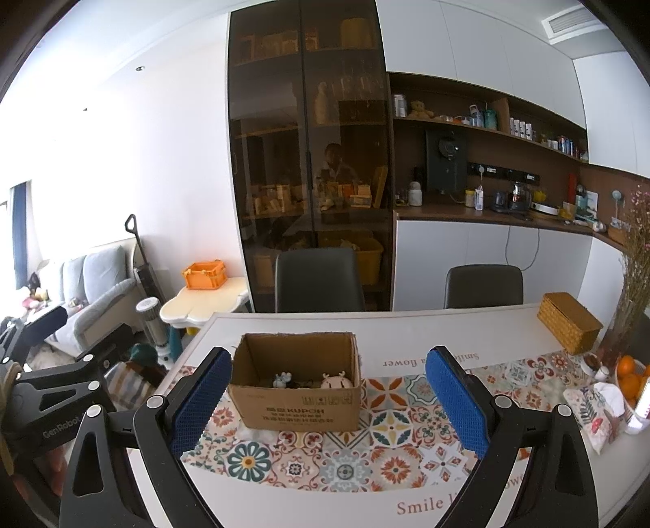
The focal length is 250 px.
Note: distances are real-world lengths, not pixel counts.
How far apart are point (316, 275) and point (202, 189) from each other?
3.824 feet

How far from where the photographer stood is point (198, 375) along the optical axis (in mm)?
87

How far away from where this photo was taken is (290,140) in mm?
1130

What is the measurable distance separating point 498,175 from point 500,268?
37.90 inches

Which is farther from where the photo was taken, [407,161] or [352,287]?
[407,161]

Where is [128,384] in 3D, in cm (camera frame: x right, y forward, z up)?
(-56.3, 48.7, -29.5)

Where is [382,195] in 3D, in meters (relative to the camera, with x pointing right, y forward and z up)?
(0.281, 1.228, 0.434)

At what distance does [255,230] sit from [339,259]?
1.915ft

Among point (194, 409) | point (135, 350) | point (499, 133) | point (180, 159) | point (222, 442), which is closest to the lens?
point (194, 409)

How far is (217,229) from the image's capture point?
168.5 centimetres

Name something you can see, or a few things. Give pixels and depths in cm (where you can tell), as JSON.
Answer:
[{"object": "patterned table runner", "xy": [389, 451], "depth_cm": 38.2}, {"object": "woven basket", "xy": [569, 322]}, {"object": "small blue-white figurine", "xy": [280, 379], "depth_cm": 49.3}, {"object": "pink round toy", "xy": [336, 381], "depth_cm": 50.7}, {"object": "open cardboard box", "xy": [296, 401], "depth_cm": 38.5}, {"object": "tissue pack", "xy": [597, 410]}]

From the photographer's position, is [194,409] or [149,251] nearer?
[194,409]

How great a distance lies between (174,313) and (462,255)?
5.603ft

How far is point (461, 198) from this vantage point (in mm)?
1381

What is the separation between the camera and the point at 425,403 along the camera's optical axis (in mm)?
476

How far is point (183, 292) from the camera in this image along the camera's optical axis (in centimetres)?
162.0

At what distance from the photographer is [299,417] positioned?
408 mm

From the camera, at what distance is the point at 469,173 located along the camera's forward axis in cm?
134.0
